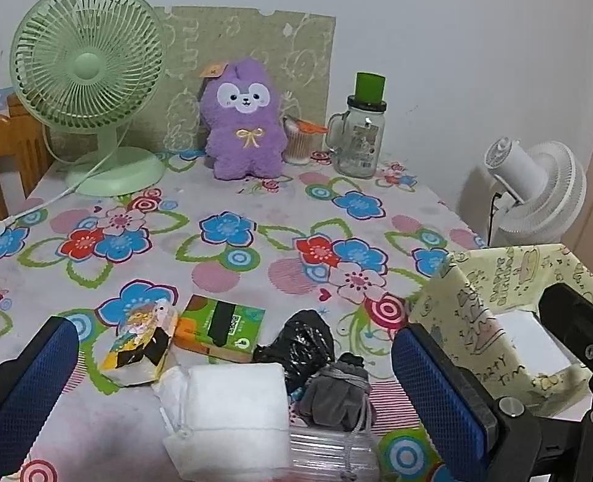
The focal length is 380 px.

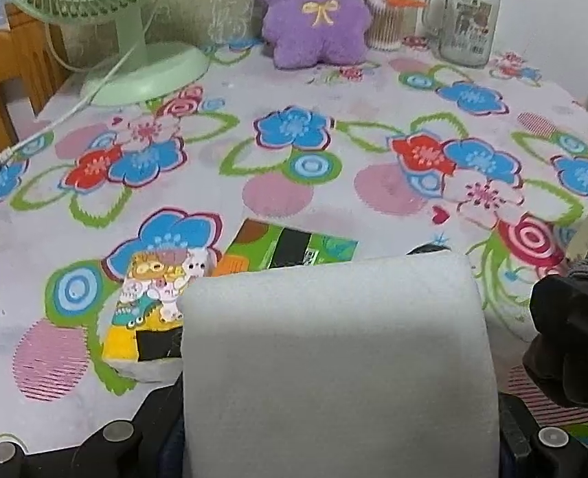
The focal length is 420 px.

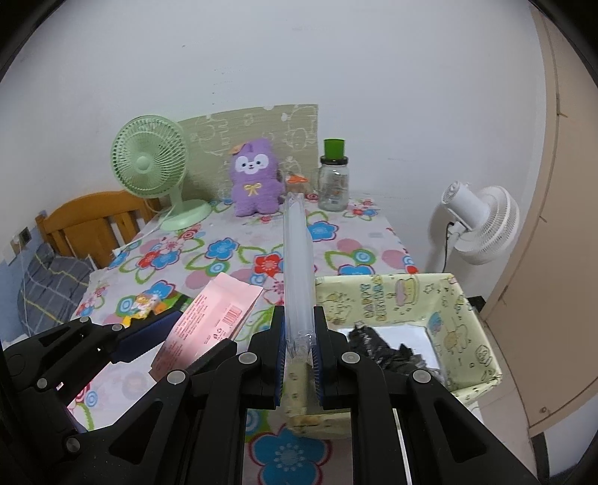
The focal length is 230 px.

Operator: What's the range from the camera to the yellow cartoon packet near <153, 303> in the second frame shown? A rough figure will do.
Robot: ~22 cm
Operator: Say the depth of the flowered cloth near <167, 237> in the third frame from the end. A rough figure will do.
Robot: ~47 cm
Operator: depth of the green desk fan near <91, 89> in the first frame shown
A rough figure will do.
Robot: ~40 cm
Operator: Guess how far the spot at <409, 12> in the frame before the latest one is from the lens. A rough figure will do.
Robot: ~52 cm
